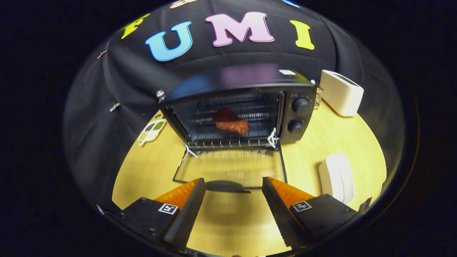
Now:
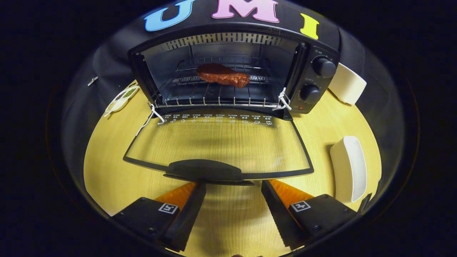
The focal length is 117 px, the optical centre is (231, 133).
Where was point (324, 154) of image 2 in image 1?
[313, 172]
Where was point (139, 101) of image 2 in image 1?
[169, 134]
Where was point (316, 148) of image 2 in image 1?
[306, 167]
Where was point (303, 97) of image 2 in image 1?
[290, 132]
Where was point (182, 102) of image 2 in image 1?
[206, 144]
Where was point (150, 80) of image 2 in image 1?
[180, 125]
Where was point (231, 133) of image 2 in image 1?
[241, 163]
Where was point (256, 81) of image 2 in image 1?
[259, 118]
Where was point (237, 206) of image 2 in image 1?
[243, 208]
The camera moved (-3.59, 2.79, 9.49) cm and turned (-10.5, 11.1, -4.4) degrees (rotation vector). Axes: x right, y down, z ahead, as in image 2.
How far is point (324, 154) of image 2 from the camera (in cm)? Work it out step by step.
Match in image 1: (313, 172)
Lens distortion: too large to triangulate
Estimated depth ≈ 16.7 cm
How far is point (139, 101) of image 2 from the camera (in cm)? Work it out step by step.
Match in image 1: (169, 134)
Lens distortion: too large to triangulate
Estimated depth ≈ 26.7 cm
